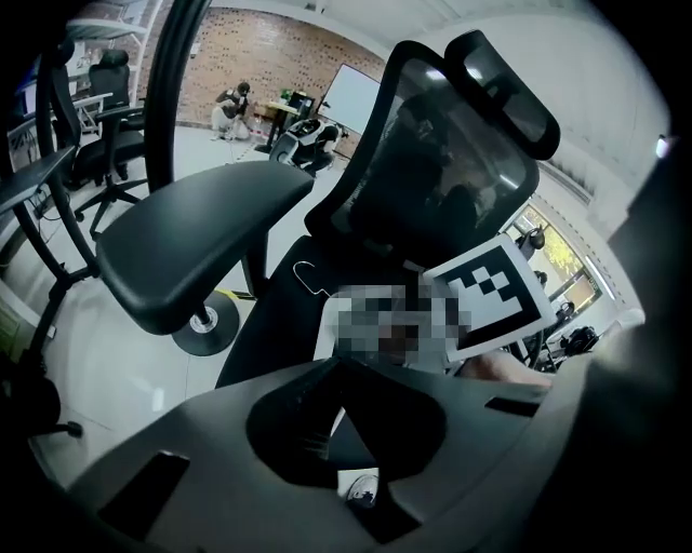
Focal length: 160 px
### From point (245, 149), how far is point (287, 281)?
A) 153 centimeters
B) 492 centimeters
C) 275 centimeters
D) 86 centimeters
C

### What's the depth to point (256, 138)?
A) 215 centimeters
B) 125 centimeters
A

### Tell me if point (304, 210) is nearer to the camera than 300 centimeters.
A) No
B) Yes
B

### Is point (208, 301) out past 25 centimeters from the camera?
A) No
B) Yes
B

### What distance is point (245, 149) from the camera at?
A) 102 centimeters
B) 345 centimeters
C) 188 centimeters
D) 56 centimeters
C

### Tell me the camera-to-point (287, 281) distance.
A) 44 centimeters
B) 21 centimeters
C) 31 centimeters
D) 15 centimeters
C

